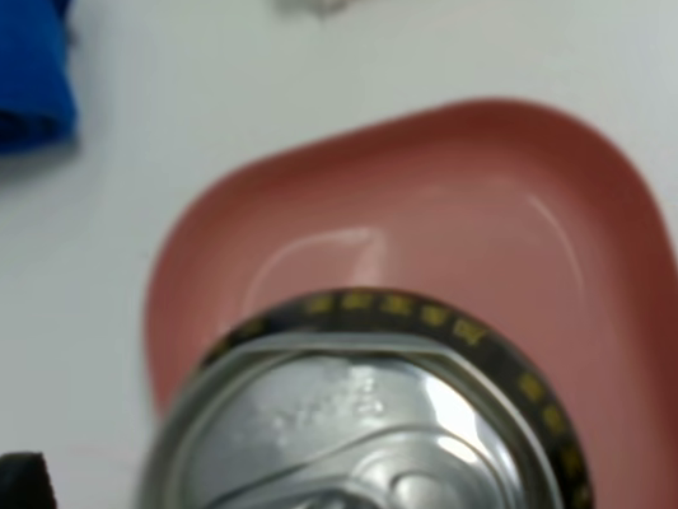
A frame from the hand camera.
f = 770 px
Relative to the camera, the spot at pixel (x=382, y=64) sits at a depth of 216 millimeters.
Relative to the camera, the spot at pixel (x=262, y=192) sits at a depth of 218 millimeters.
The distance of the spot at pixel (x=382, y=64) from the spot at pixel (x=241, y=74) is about 41 millimeters.
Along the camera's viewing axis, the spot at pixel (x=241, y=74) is 224 millimeters out.
